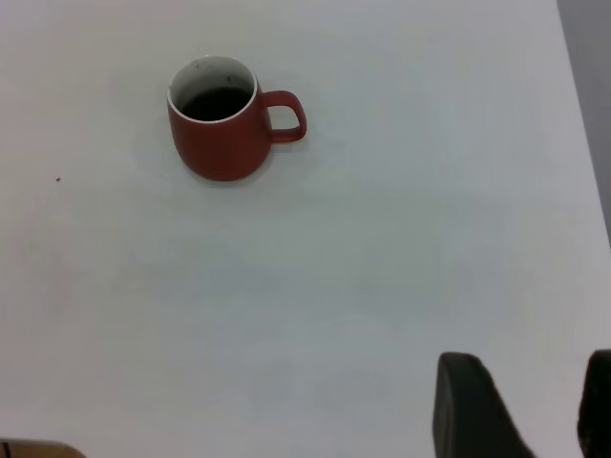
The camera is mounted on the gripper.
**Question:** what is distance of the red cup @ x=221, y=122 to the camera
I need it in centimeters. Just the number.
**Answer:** 48.0

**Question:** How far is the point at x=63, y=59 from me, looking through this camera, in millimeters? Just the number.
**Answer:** 640

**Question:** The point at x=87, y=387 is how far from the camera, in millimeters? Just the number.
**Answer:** 468

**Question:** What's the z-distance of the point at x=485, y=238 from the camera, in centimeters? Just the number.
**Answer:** 53.8

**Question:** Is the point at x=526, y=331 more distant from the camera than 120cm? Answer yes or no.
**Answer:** no

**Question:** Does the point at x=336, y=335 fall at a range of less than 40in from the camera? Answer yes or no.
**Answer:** yes

